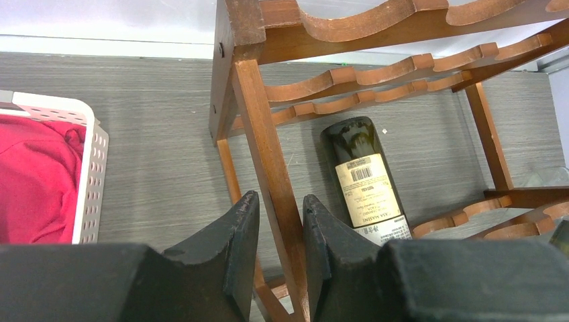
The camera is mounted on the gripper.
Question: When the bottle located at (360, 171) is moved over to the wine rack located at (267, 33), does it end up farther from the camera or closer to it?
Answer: closer

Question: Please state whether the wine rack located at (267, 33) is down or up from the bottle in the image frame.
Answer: up

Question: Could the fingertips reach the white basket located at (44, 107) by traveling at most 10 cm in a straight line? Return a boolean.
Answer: False

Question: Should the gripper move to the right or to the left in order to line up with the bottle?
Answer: right

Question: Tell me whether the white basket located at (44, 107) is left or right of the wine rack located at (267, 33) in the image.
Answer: left

